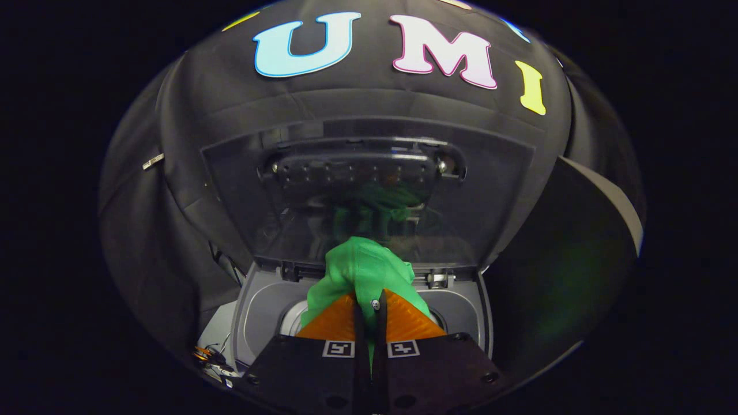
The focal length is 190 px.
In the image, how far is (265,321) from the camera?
0.220 m

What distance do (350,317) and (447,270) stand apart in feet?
0.644

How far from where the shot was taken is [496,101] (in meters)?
0.416

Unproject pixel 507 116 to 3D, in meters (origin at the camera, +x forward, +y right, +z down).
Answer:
(0.448, 0.474, -0.403)

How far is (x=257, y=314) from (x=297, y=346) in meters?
0.241

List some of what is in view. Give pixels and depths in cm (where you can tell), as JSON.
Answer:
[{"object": "grey top-loading washing machine", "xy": [259, 311], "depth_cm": 21.9}, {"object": "bright green cloth", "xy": [363, 268]}]

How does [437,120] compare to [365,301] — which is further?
[437,120]

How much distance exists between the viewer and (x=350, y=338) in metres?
0.074

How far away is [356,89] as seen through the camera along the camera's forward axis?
39.2 cm

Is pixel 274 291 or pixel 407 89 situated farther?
pixel 407 89

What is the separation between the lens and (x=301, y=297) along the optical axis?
27.6 centimetres

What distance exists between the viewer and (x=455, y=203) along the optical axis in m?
0.189

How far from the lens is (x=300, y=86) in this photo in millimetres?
361

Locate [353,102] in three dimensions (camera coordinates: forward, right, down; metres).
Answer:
(0.418, -0.055, -0.346)

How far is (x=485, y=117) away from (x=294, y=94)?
1.920 ft

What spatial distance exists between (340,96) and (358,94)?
0.162 ft

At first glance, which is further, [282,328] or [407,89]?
[407,89]

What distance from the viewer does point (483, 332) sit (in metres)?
0.176
